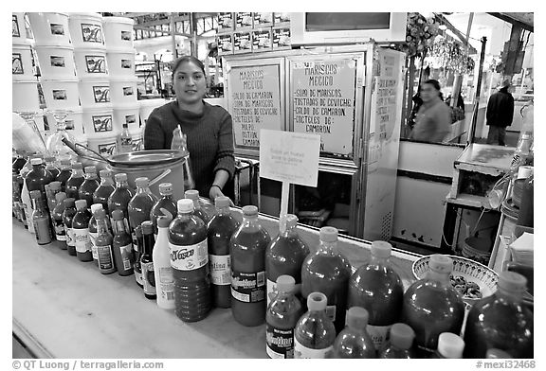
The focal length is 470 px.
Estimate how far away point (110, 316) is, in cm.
134.1
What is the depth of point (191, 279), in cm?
126.1
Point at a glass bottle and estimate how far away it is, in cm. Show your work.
Location: (248, 269)
Edges: (248, 326), (249, 205)
Apparent span = sqrt((249 - 248)^2 + (326 - 205)^2) = 121 px
True span: about 31.6 cm
Distance from the camera = focal length * true span / apparent span = 470 * 31.6 / 121 = 122.7 cm
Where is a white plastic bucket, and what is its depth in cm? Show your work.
Location: (50, 28)
Edges: (27, 13), (71, 43)
Apparent span = sqrt((71 - 27)^2 + (43 - 13)^2) = 53 px
True span: about 29.8 cm
Distance from the camera = focal length * true span / apparent span = 470 * 29.8 / 53 = 264.3 cm
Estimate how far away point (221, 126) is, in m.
2.46
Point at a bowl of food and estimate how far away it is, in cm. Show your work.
Location: (464, 277)
Edges: (413, 263), (496, 287)
Apparent span = sqrt((496 - 413)^2 + (287 - 263)^2) = 86 px
True span: about 23.4 cm
Distance from the camera = focal length * true span / apparent span = 470 * 23.4 / 86 = 127.9 cm
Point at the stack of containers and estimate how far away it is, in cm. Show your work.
Location: (93, 81)
Edges: (83, 13), (104, 155)
Apparent span = sqrt((104 - 83)^2 + (155 - 13)^2) = 144 px
True span: about 88.7 cm
Distance from the camera = focal length * true span / apparent span = 470 * 88.7 / 144 = 289.5 cm
